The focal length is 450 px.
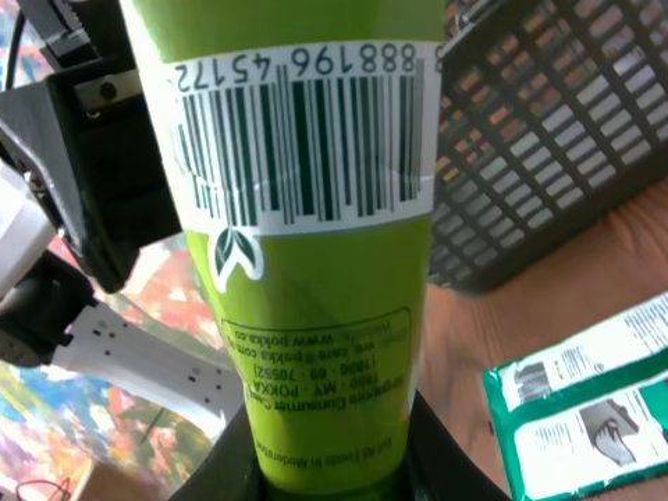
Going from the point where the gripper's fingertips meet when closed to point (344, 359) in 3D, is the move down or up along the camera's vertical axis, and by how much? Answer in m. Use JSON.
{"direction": "up", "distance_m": 0.020}

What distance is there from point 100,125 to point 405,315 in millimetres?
149

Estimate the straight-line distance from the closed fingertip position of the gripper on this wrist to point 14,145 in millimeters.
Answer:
115

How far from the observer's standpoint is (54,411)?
137.7cm

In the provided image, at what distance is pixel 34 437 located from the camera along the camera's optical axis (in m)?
1.435

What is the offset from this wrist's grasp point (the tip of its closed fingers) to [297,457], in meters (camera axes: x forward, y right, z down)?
(-0.032, -0.002, -0.005)

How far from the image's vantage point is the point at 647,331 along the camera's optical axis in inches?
14.97

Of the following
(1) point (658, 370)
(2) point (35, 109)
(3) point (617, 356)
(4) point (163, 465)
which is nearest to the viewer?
(2) point (35, 109)

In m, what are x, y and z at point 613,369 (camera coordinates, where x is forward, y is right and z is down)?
(0.381, 0.233, 0.099)

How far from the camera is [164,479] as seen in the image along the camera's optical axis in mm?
1526

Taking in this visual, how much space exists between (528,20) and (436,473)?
415 millimetres

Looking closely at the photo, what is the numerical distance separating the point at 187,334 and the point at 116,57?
112.0 centimetres

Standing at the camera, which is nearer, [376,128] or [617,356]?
[376,128]

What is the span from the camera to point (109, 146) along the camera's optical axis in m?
0.164

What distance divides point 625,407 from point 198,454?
1.403 metres

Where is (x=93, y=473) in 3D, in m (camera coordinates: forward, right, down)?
(1.426, -0.775, 0.721)

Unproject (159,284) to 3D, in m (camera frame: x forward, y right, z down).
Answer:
(1.126, -0.441, 0.086)

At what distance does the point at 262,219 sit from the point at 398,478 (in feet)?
0.155

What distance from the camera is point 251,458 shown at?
63mm

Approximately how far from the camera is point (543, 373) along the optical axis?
0.425 metres

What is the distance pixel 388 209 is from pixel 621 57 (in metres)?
0.454

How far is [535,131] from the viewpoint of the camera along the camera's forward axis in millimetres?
436

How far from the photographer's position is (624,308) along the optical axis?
42.2 cm

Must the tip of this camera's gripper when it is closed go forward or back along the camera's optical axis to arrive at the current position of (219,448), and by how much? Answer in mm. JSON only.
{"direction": "back", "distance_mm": 31}

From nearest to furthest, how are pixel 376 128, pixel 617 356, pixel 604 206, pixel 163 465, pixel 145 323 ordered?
pixel 376 128
pixel 617 356
pixel 604 206
pixel 145 323
pixel 163 465

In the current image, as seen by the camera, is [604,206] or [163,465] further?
[163,465]
